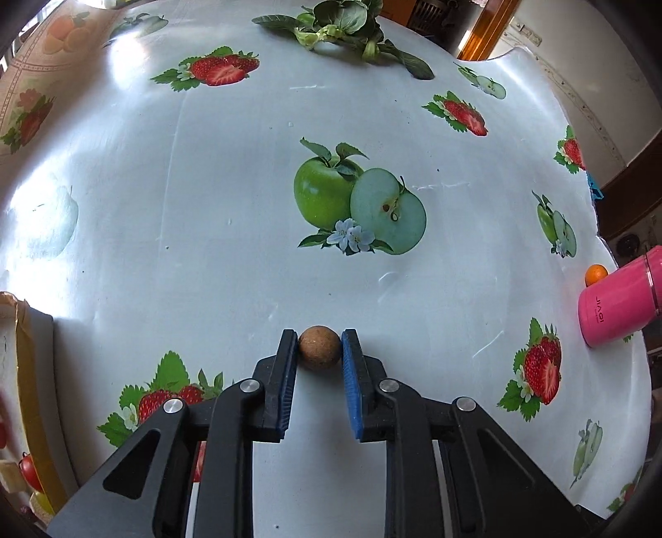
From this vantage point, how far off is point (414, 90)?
Its depth is about 0.204 m.
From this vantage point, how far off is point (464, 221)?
Its depth is about 0.169 m.
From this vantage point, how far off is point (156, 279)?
Its depth is about 0.124 m.
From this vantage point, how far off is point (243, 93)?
Its depth is about 0.155 m.
